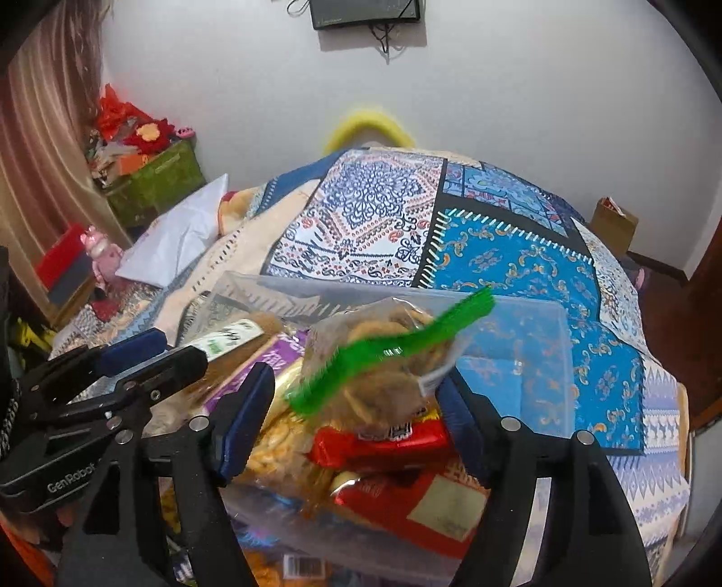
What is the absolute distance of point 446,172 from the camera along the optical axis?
35.2 cm

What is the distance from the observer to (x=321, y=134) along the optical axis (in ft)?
3.563

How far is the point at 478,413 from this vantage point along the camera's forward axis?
0.077 metres

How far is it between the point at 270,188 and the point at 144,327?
1.232 feet

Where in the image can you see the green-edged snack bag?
(384,356)

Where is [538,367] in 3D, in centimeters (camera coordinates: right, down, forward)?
(14.8, 5.4, 18.3)

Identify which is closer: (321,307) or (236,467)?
(236,467)

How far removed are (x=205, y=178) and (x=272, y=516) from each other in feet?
5.705

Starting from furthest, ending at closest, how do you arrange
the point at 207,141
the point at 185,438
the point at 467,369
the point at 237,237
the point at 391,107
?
1. the point at 207,141
2. the point at 391,107
3. the point at 237,237
4. the point at 467,369
5. the point at 185,438

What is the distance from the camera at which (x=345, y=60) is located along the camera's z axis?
2.621 feet

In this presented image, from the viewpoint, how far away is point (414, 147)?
3.396ft

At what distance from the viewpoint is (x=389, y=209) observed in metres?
0.320

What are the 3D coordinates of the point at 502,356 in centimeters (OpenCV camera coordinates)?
(11.9, 4.5, 19.7)

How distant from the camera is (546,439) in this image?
6.6 centimetres

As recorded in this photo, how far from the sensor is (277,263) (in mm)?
301

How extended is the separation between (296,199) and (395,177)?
140 mm

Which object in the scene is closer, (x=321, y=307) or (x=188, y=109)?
(x=321, y=307)

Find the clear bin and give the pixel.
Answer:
(533,361)

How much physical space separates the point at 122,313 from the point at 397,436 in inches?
30.54
